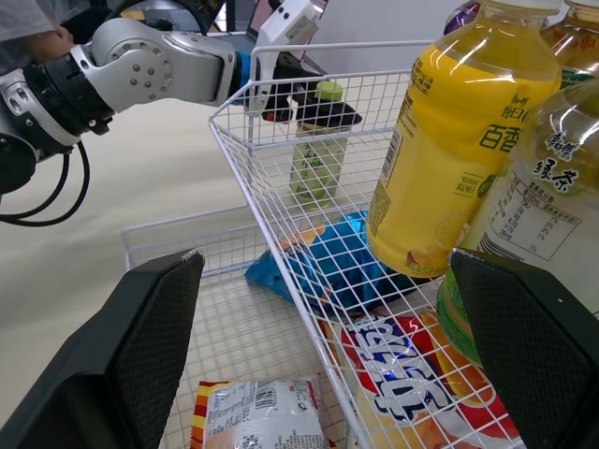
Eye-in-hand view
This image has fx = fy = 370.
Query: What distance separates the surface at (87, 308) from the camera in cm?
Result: 32.9
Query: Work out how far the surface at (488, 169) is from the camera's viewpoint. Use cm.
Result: 15.5
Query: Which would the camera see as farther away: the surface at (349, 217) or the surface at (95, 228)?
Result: surface at (95, 228)
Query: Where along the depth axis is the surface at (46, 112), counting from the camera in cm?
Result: 27.7
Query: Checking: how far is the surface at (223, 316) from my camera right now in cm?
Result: 33.5
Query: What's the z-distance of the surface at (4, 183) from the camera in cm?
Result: 27.6
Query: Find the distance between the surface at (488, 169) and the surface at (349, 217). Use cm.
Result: 14.8
